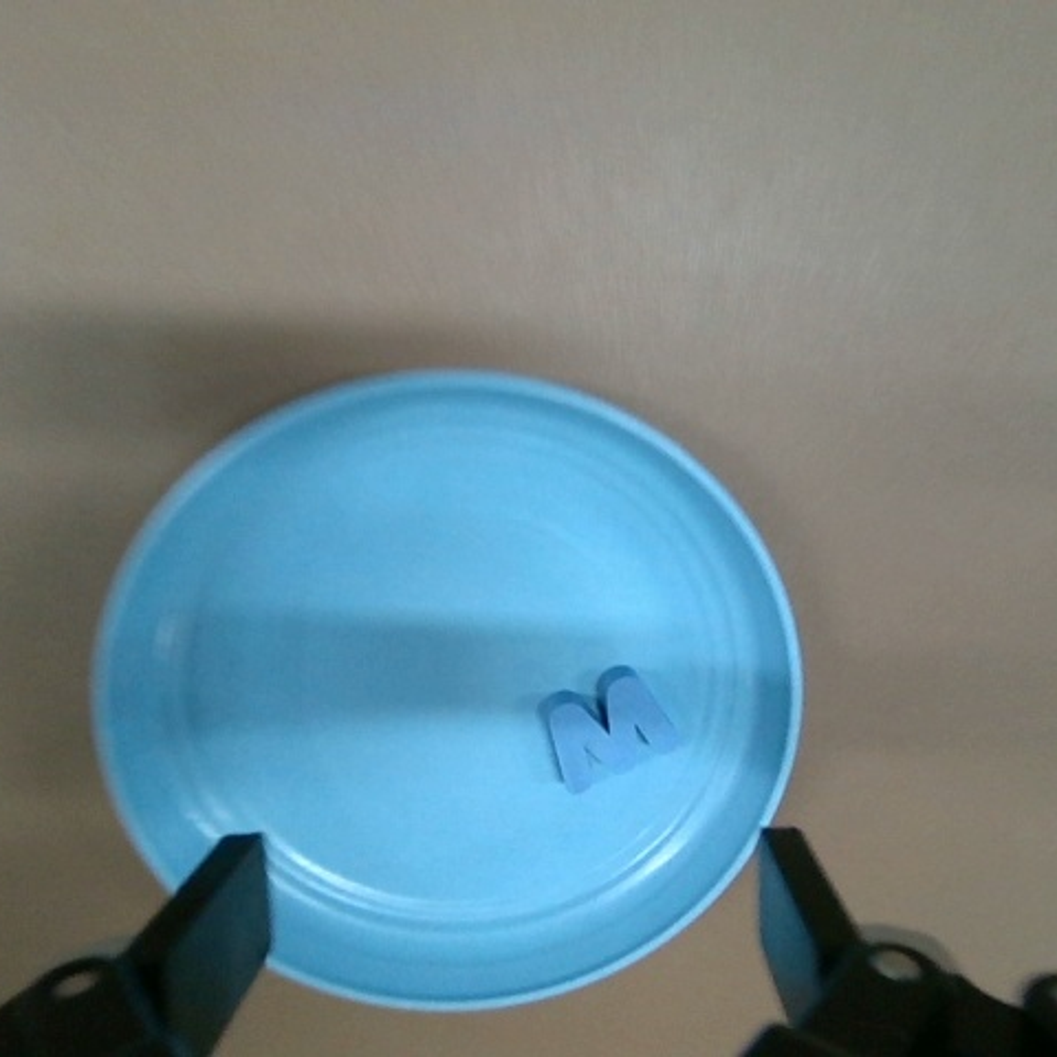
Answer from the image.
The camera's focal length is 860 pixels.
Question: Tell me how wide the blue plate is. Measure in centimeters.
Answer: Around 19.6 cm.

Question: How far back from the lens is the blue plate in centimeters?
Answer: Around 24.6 cm.

